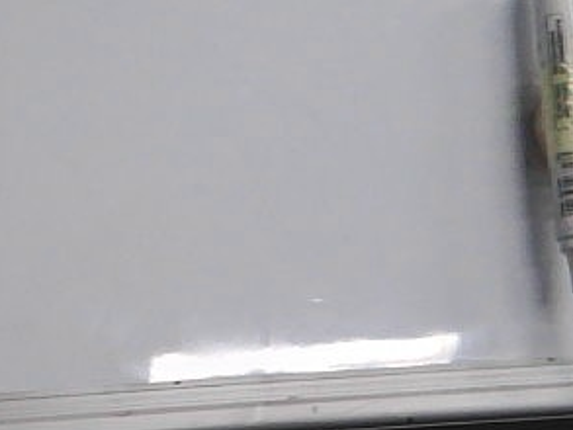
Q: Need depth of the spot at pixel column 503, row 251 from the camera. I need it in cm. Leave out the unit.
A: 36.7
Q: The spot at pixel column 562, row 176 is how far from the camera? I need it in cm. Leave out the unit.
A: 35.4
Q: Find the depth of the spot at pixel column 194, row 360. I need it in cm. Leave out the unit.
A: 33.7
